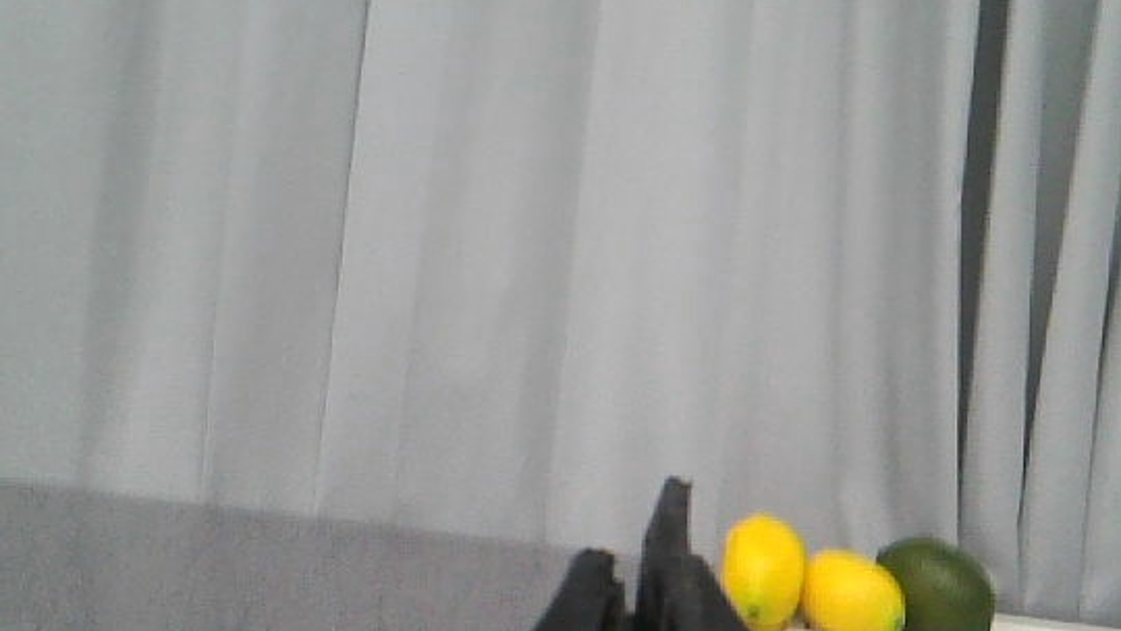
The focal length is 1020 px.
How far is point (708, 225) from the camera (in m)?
0.79
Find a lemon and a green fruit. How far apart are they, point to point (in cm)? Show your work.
Lemon: at (852, 600), depth ≈ 67.3 cm
Green fruit: at (945, 584), depth ≈ 68.7 cm
Difference in the image plane ≈ 6.6 cm
Depth difference = 68.7 - 67.3 = 1.4 cm
Distance = √(difference in the image plane² + depth difference²) = √(6.6² + 1.4²) = 6.7 cm
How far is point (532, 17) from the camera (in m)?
0.77
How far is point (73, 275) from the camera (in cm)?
77.7
